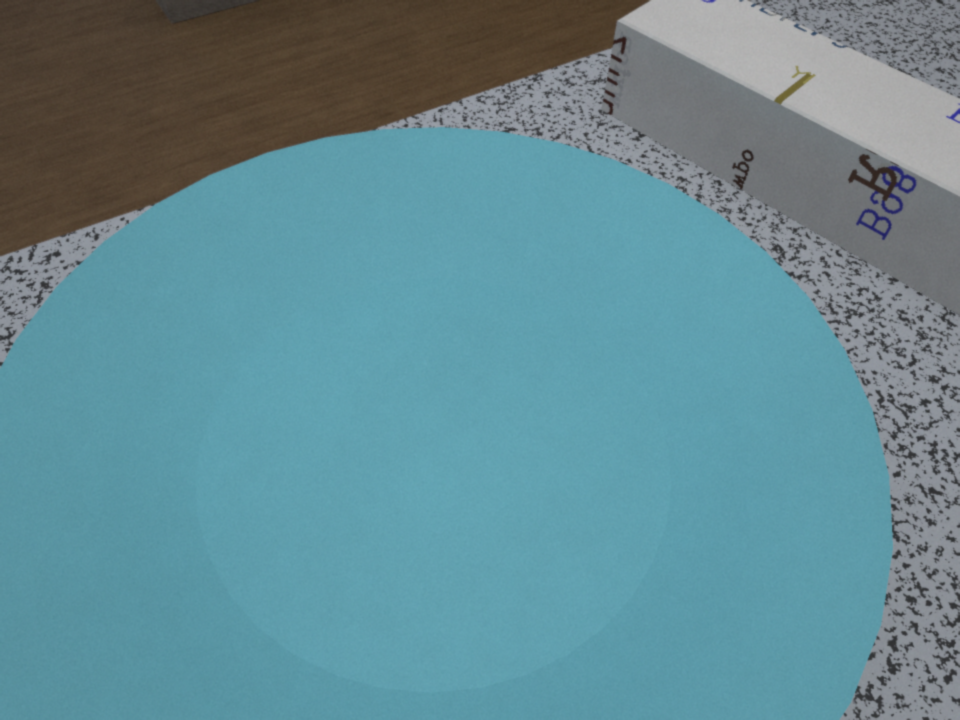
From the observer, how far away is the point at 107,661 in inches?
6.30

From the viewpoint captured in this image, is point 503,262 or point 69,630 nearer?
point 69,630

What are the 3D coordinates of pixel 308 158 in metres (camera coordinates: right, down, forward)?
(-0.050, -0.059, 0.242)

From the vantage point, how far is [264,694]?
165 millimetres

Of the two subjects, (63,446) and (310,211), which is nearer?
(63,446)

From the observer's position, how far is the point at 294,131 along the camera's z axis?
140.1 centimetres

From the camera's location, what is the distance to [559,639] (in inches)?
6.98

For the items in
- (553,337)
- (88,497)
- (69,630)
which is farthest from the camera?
(553,337)

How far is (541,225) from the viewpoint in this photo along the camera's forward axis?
24.2 cm

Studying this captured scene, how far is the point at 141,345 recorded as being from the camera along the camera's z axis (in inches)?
8.25

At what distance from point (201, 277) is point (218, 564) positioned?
8.0 centimetres

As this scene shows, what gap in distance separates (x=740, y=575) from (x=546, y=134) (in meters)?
0.168

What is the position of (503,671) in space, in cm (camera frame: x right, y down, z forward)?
(0.5, 6.5, 17.3)

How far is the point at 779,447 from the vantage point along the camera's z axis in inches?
7.71

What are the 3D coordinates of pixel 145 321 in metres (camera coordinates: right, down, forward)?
(-0.086, -0.010, 0.212)

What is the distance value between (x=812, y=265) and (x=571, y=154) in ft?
0.267

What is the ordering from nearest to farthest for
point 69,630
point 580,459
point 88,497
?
point 69,630
point 88,497
point 580,459

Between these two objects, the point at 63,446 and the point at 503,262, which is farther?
the point at 503,262

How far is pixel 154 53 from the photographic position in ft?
4.998

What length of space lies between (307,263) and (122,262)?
0.048m

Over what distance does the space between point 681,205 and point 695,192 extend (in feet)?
0.138

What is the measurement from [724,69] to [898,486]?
0.132 meters

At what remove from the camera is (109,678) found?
158mm
